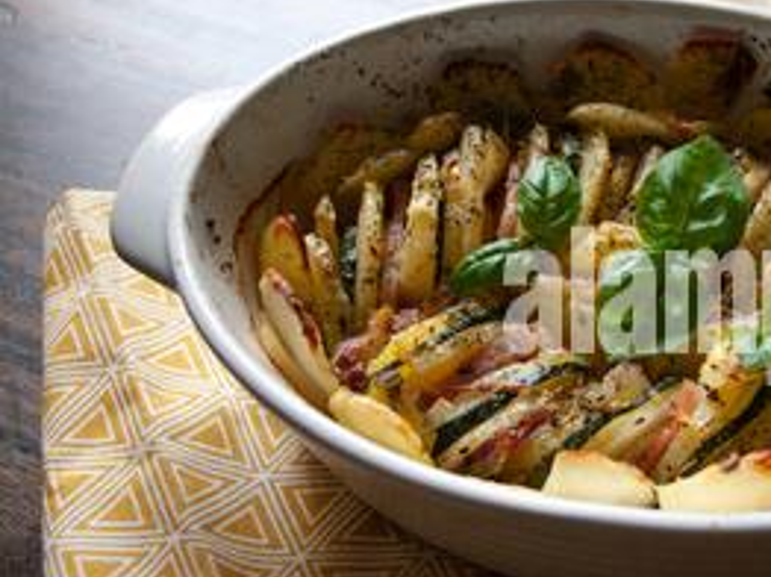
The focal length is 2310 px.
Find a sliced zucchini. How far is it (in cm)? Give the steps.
Location: (504, 393)
Endpoints: (434, 431), (575, 357)
Apparent size = √((575 - 434)² + (431 - 357)²) = 159 px
Physical size ≈ 4.7 cm
Depth = focal length · physical size / apparent size = 2310 · 4.7 / 159 = 68.3 cm
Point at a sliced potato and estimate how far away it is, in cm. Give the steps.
Location: (422, 234)
Endpoints: (407, 304), (431, 154)
Apparent size = √((431 - 407)² + (304 - 154)²) = 152 px
Physical size ≈ 4.7 cm
Depth = focal length · physical size / apparent size = 2310 · 4.7 / 152 = 71.4 cm
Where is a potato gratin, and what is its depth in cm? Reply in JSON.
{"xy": [628, 207], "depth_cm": 74.8}
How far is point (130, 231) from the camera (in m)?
0.68
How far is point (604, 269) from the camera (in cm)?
70.2
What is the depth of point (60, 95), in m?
0.84
